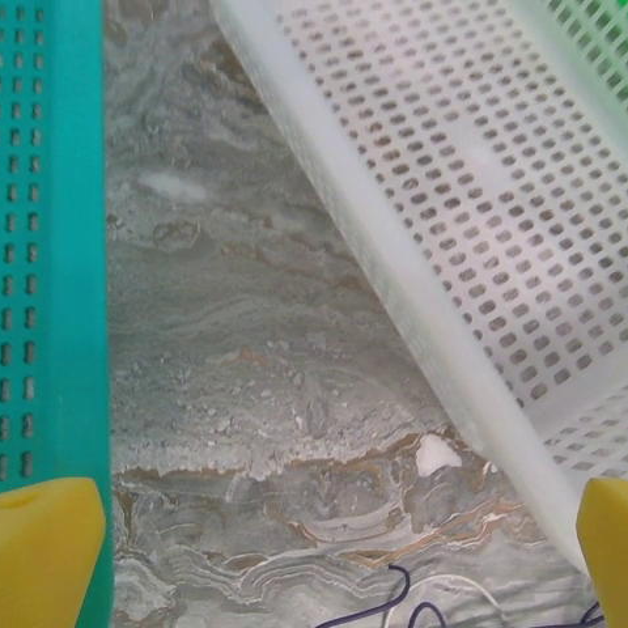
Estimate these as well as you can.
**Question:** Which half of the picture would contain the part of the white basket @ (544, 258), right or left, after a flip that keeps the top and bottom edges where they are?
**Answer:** left

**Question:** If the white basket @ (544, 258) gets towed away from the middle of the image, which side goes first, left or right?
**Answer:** right

